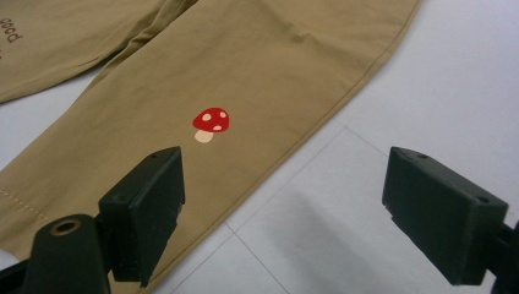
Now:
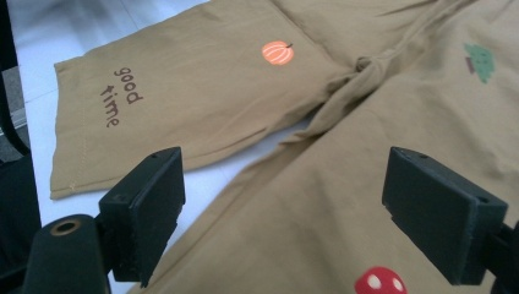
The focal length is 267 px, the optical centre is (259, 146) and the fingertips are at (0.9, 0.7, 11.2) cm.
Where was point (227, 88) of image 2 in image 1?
[98, 19]
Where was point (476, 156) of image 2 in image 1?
[282, 28]
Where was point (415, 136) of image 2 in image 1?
[234, 19]
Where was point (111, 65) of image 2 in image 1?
out of view
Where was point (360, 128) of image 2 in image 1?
[190, 18]
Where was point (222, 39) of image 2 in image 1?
out of view
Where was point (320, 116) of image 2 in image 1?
[159, 16]
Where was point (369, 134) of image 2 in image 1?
[197, 21]
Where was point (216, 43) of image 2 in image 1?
out of view
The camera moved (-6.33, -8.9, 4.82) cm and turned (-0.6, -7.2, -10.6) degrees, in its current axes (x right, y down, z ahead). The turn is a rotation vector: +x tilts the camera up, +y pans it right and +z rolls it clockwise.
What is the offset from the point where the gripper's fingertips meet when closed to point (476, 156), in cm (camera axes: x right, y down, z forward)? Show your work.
In image 1: (282, 28)
Lens distortion: small
With the camera's turn undone = (282, 28) rotated by (0.6, 7.2, 10.6) degrees = (339, 31)
Shift in x = 339 - 476 = -137 px
Pixels from centre = 339 - 259 = 80 px
Depth = (focal length · move right - pixels from centre · move ahead) / shift = (267 · (-6.33) - 80 · 4.82) / (-137) = (-1690.11 - 385.6) / (-137) = -2075.71 / (-137) = 15.2 cm
Right of the camera = (x - centre x) · depth / focal length = (476 - 259) · 15.2 / 267 = 12.4 cm
Down from the camera = (y - centre y) · depth / focal length = (156 - 146) · 15.2 / 267 = 0.6 cm
Offset = (right, down, depth) - fingertips = (12.4, 0.6, 15.2) - (0.9, 0.7, 11.2) = (11.5, -0.1, 4.0) cm
If I closed now, would that point be between the fingertips? no
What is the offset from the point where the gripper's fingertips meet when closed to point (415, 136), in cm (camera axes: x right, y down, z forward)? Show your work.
In image 1: (234, 19)
Lens distortion: small
With the camera's turn undone = (234, 19) rotated by (0.6, 7.2, 10.6) degrees = (292, 16)
Shift in x = 292 - 415 = -123 px
Pixels from centre = 292 - 259 = 33 px
Depth = (focal length · move right - pixels from centre · move ahead) / shift = (267 · (-6.33) - 33 · 4.82) / (-123) = (-1690.11 - 159.06) / (-123) = -1849.17 / (-123) = 15.0 cm
Right of the camera = (x - centre x) · depth / focal length = (415 - 259) · 15.0 / 267 = 8.8 cm
Down from the camera = (y - centre y) · depth / focal length = (136 - 146) · 15.0 / 267 = -0.6 cm
Offset = (right, down, depth) - fingertips = (8.8, -0.6, 15.0) - (0.9, 0.7, 11.2) = (7.9, -1.3, 3.8) cm
If I closed now, would that point be between the fingertips? no
